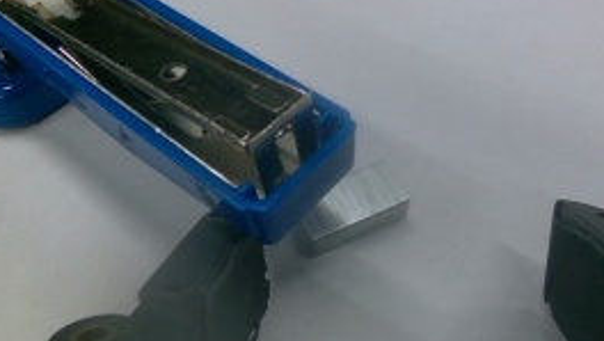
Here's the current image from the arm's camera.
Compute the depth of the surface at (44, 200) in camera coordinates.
Its depth is about 12.4 centimetres.
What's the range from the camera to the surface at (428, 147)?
12.8 centimetres, roughly.
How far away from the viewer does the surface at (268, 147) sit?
About 7.9 centimetres.
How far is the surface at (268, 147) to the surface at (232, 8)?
Around 9.6 centimetres.
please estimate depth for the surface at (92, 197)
Looks like 12.4 centimetres.
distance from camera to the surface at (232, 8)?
Maybe 16.1 centimetres.
